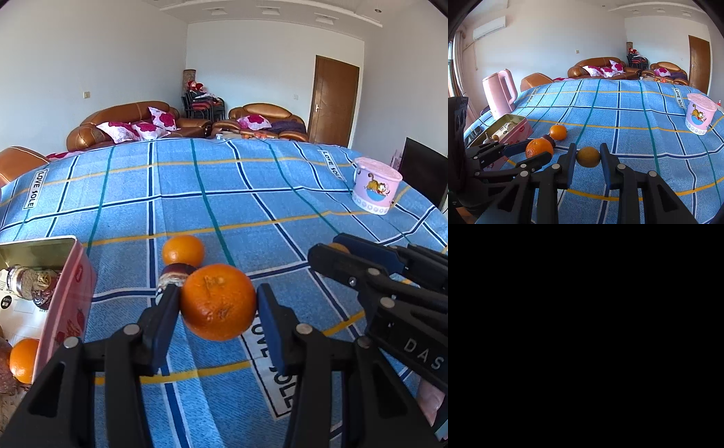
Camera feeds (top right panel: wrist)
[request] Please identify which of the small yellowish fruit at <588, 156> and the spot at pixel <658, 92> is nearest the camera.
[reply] small yellowish fruit at <588, 156>
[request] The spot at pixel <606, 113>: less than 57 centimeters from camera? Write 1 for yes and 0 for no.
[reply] 1
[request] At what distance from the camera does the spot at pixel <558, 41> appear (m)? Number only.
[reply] 1.988
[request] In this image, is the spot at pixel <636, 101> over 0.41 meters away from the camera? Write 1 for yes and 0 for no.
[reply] 0
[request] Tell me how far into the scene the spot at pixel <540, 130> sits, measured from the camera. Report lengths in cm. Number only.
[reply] 26.6
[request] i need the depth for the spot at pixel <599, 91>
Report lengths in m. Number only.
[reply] 0.363
